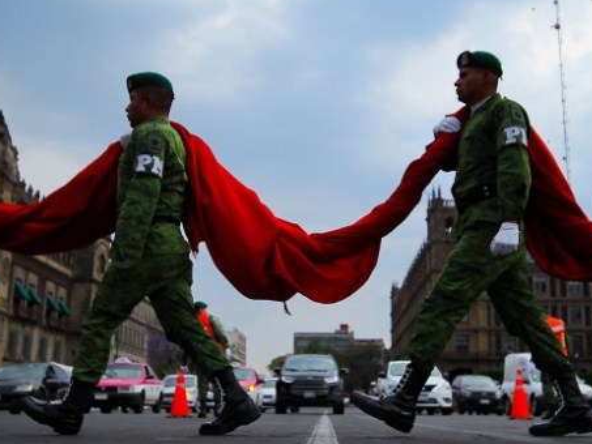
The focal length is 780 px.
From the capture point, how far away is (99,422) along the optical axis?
9042mm

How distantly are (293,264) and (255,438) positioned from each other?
128 cm

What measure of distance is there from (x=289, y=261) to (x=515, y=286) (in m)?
1.53

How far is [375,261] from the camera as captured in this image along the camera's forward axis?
551 centimetres

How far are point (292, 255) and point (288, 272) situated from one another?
127mm

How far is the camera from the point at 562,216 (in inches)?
219

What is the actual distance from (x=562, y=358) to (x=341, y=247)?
5.50ft

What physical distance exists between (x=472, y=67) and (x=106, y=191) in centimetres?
267

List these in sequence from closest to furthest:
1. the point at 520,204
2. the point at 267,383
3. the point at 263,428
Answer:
the point at 520,204, the point at 263,428, the point at 267,383

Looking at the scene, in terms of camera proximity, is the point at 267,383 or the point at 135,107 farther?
the point at 267,383

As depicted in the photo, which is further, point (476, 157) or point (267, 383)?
point (267, 383)

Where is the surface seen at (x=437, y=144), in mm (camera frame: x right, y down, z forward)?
(979, -535, 5437)

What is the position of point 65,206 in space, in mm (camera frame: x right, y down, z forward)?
(-1619, -102, 5562)

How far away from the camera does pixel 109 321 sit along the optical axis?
4902 millimetres

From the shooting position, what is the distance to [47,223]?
5546 mm

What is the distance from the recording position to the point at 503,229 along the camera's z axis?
4.89 meters

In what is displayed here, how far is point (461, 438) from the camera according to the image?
4.86m

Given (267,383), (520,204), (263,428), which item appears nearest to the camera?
(520,204)

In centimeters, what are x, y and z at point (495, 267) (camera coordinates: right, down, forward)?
(127, 29, 495)

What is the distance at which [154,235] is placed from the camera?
4.95 metres

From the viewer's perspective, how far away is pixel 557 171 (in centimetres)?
553

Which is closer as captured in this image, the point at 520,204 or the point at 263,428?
the point at 520,204

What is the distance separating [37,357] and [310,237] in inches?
1802
